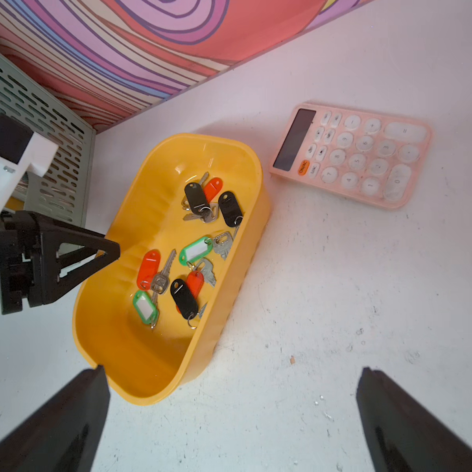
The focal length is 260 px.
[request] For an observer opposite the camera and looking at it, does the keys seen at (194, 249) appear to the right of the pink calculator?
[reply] yes
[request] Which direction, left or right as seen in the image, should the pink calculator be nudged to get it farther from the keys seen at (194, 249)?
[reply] right
